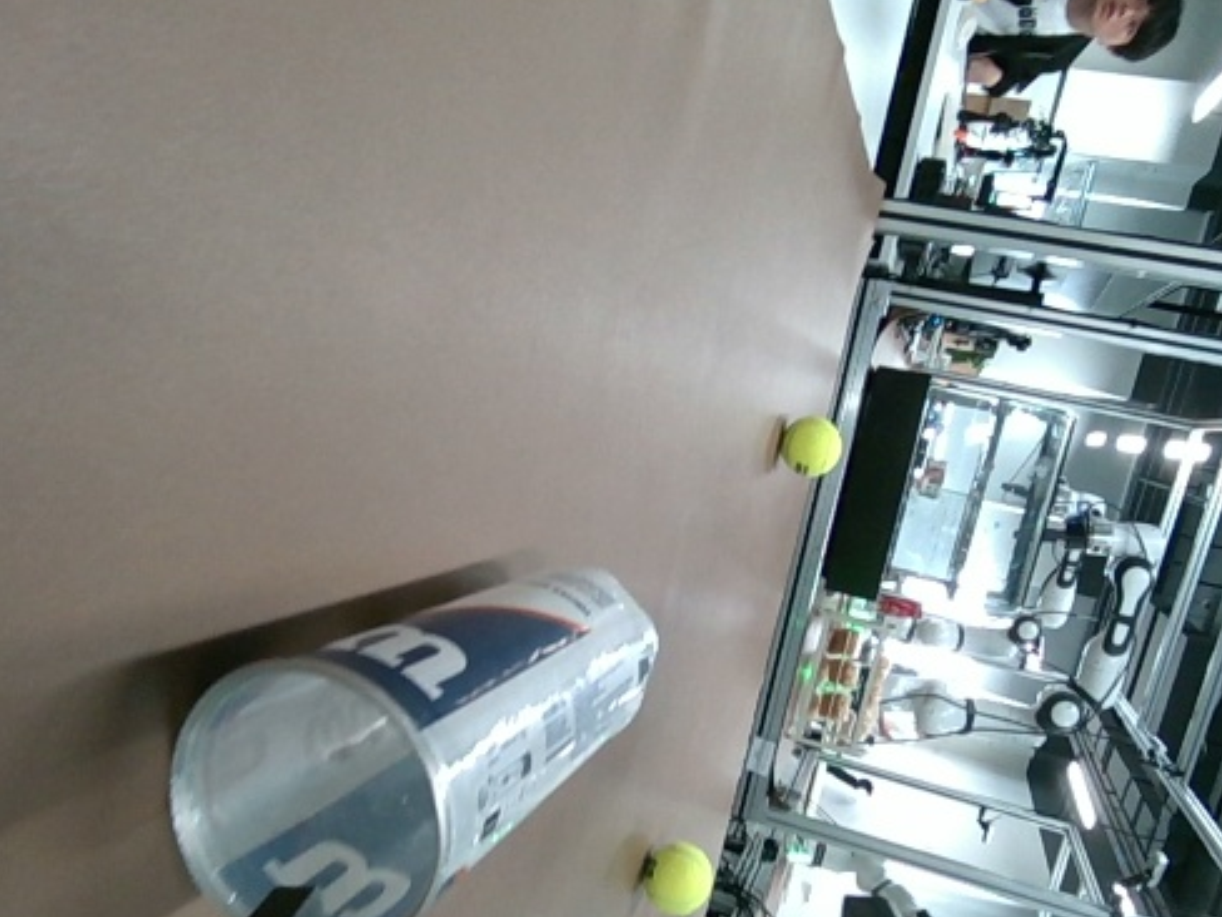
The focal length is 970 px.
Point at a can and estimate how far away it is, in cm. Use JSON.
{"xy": [424, 757], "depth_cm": 23.1}
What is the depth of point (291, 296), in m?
0.24
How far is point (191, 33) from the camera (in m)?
0.19
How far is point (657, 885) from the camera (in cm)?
94.1
